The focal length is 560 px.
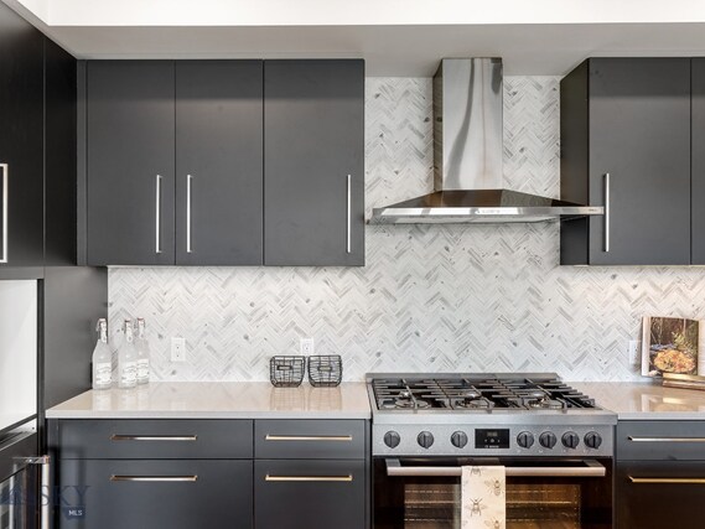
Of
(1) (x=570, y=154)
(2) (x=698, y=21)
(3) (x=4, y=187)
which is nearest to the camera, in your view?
(3) (x=4, y=187)

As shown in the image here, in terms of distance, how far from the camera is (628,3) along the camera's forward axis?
2.12 meters

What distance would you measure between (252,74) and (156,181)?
606 mm

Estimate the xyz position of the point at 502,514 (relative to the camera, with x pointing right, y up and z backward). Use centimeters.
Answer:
(53, -89, -202)

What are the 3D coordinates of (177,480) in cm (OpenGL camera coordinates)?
(-65, -80, -208)

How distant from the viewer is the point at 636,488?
2091mm

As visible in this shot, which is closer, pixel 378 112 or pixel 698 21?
pixel 698 21

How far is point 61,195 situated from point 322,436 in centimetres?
140

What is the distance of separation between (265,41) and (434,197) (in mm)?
934

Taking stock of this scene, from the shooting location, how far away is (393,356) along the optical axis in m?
2.70

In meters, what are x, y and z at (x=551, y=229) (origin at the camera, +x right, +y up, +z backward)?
(0.95, 0.17, -2.72)

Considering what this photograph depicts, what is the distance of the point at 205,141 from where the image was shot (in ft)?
7.79

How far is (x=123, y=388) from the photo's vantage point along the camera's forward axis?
2.49 m

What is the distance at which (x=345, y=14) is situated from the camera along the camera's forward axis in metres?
2.10

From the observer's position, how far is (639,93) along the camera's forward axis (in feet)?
7.91

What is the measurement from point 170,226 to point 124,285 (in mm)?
522

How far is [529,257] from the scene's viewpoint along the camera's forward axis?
8.91 ft

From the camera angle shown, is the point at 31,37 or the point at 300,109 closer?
the point at 31,37

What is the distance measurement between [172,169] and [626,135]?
1.92 metres

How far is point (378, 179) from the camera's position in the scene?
2710mm

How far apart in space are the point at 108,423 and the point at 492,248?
1826mm

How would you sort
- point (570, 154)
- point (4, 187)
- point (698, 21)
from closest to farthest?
point (4, 187), point (698, 21), point (570, 154)
